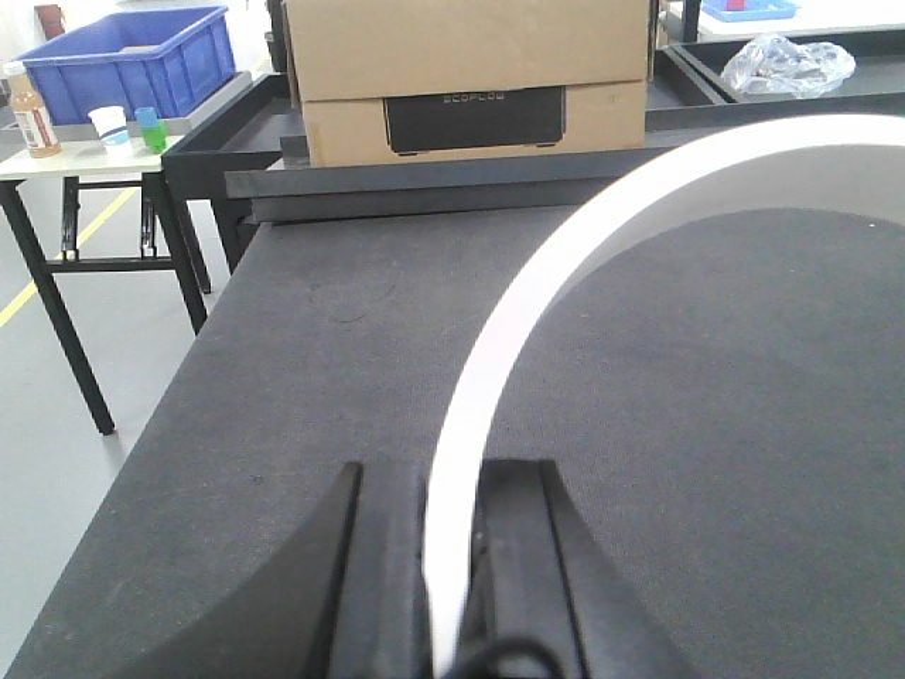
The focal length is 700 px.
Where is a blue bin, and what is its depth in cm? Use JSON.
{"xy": [177, 62], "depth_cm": 158.5}
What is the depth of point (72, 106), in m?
1.566
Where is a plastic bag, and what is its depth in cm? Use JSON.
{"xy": [771, 64], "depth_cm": 167.7}
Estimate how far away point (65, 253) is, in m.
1.616
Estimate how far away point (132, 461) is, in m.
0.606
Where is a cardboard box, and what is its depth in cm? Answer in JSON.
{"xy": [406, 81], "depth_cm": 95.0}
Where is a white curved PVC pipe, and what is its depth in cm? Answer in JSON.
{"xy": [840, 163], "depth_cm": 12.1}
